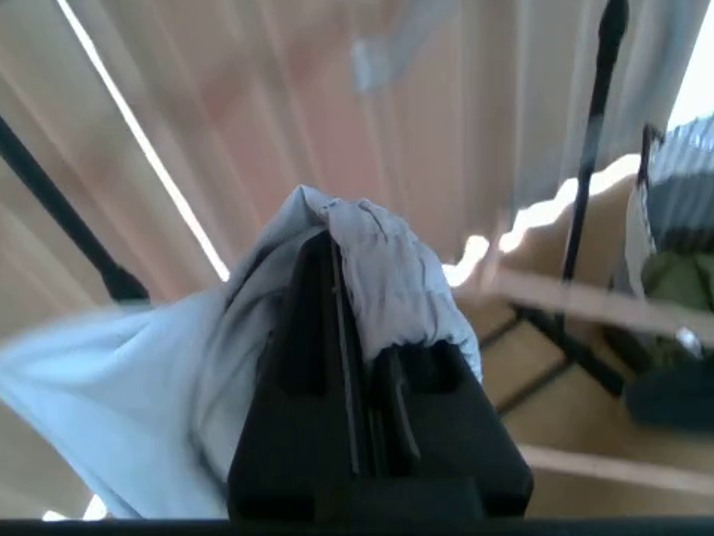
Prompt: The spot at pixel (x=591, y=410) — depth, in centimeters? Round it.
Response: 111 cm.

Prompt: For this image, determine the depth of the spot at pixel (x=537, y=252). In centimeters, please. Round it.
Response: 136 cm.

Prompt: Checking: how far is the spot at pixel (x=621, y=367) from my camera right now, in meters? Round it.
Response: 1.14 m.

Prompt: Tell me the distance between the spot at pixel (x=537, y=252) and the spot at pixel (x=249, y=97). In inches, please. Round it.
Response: 37 in.

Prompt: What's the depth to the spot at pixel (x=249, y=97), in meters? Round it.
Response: 0.74 m.

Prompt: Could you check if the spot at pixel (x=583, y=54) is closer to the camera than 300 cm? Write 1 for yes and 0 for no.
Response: 1

